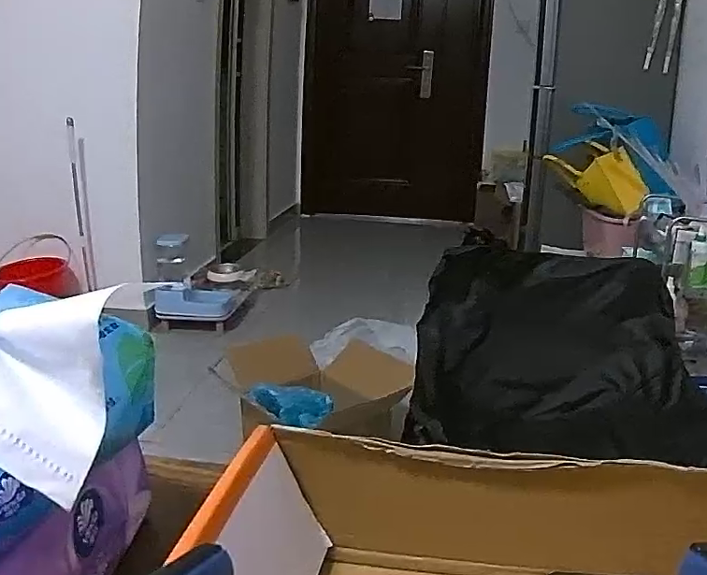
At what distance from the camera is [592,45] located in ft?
8.31

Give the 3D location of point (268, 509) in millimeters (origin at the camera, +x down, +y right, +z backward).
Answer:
(90, -37, -278)

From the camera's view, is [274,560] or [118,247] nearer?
[274,560]

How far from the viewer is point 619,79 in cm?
255.5

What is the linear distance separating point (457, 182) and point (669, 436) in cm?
350.0

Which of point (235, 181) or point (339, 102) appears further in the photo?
point (339, 102)

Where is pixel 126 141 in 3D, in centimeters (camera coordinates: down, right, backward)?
(-54.3, -83.5, -243.9)

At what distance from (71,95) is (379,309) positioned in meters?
1.52

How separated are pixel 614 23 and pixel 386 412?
1867 millimetres

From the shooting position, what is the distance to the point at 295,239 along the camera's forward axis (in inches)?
157.09

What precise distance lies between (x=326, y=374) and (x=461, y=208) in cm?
293.6

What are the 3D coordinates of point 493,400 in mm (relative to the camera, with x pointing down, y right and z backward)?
(209, 258, -1269)

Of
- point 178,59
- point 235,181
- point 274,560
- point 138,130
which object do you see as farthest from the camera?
point 235,181

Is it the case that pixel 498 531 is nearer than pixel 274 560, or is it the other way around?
pixel 274 560

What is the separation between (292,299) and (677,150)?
168.6 centimetres

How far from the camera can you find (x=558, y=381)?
128.1cm

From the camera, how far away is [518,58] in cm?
418.9

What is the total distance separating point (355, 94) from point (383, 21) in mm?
515

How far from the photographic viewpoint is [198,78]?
2.96 m

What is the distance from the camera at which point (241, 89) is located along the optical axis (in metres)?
3.72

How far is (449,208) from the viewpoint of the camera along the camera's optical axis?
4.52m

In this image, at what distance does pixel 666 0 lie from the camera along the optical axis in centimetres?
240.8

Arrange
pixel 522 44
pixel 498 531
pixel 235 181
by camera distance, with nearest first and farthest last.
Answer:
pixel 498 531 → pixel 235 181 → pixel 522 44
